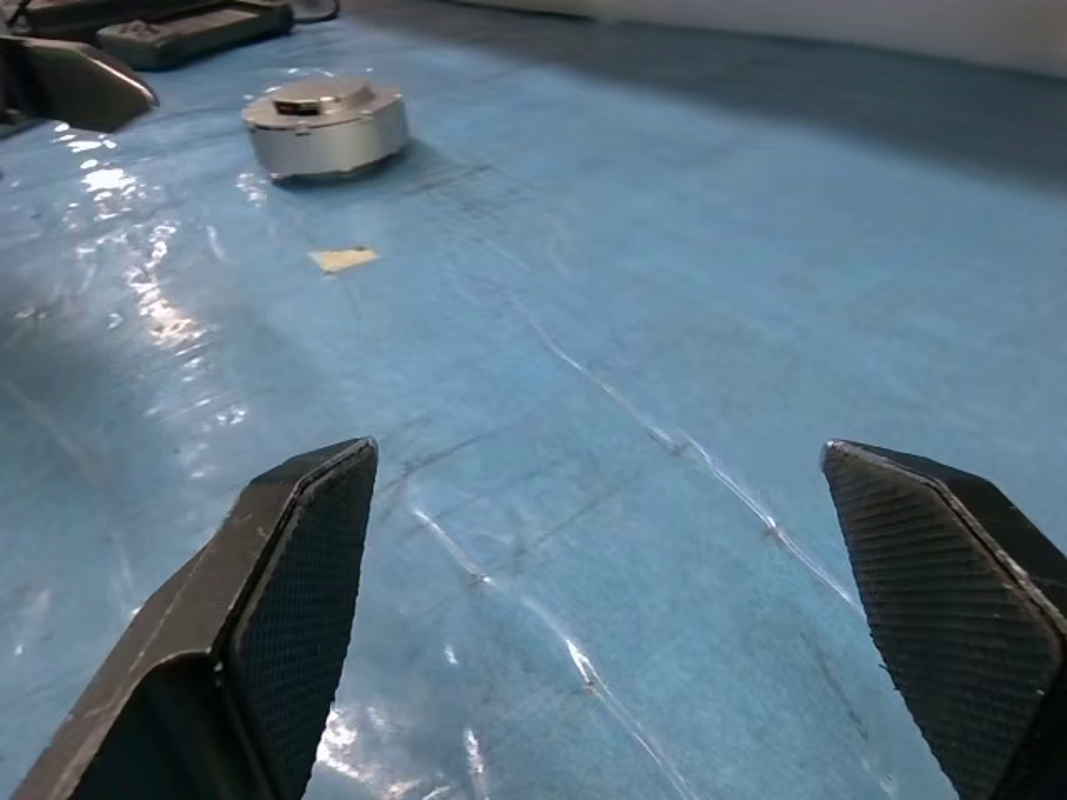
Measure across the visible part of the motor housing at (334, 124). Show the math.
Physical span ≈ 8.4 cm
Edge pixels: (251, 139), (405, 113)
Apparent span = sqrt((405 - 251)^2 + (139 - 113)^2) = 156 px
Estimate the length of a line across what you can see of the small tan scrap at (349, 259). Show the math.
Physical span ≈ 2.8 cm
Edge pixels: (314, 263), (378, 257)
Apparent span = sqrt((378 - 314)^2 + (263 - 257)^2) = 64 px
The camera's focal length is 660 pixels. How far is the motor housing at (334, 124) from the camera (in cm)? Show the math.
Depth = focal length * physical span / apparent span = 660 * 8.4 / 156 = 35.5 cm
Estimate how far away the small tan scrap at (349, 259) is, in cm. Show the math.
Depth = focal length * physical span / apparent span = 660 * 2.8 / 64 = 28.9 cm
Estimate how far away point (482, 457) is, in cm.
18.4
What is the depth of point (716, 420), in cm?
18.8
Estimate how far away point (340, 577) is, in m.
0.08
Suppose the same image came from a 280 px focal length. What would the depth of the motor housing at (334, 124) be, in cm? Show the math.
Depth = focal length * physical span / apparent span = 280 * 8.4 / 156 = 15.1 cm
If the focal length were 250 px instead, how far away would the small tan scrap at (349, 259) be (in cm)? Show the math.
Depth = focal length * physical span / apparent span = 250 * 2.8 / 64 = 10.9 cm
